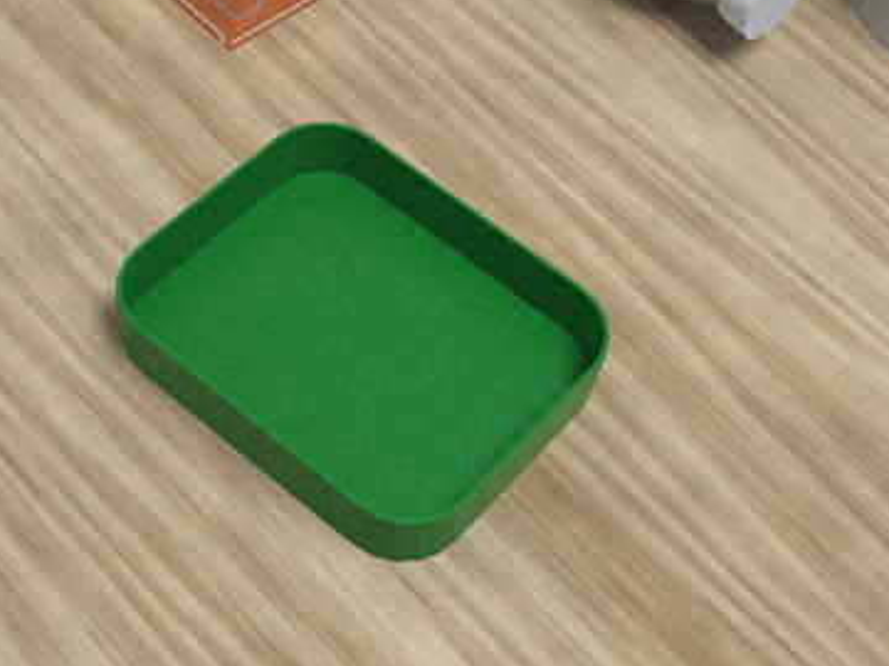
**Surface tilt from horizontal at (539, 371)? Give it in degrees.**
0

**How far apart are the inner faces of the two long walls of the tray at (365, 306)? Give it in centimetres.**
9.9

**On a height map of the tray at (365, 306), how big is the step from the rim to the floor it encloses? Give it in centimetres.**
2.2

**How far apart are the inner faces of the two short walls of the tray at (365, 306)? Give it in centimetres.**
12.2

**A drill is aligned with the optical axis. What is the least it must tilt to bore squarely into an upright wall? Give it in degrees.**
55

